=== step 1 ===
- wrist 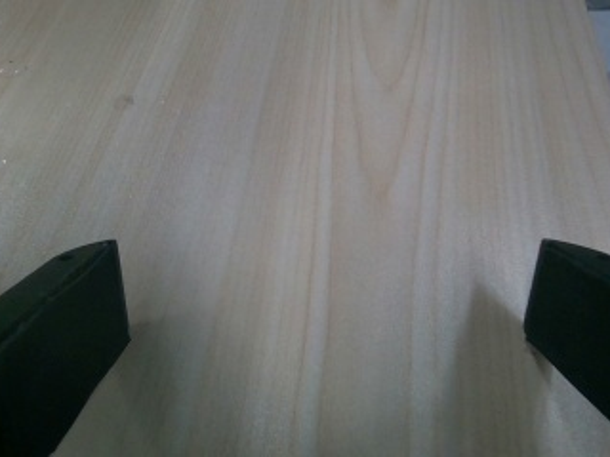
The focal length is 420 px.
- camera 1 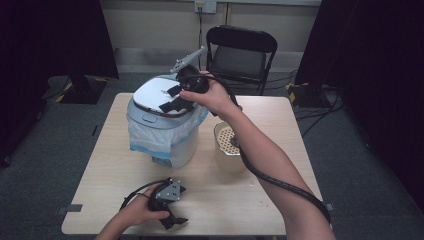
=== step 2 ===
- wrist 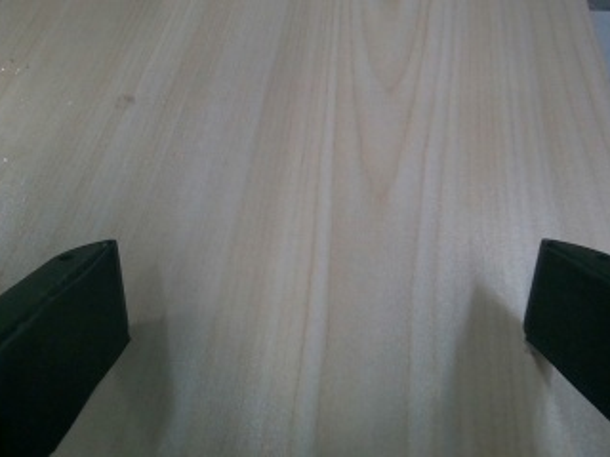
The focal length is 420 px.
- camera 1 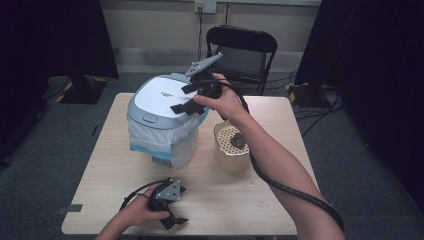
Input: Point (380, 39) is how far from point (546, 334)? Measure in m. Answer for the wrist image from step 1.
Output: 0.109
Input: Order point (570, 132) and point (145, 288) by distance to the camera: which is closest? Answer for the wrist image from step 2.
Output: point (145, 288)
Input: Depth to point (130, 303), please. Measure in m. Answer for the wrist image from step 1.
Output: 0.097
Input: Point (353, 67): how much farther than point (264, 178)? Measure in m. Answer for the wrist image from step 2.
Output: 0.022
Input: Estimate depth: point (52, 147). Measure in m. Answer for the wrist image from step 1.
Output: 0.117
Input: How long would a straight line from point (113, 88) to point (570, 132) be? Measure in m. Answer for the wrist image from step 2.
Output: 0.143
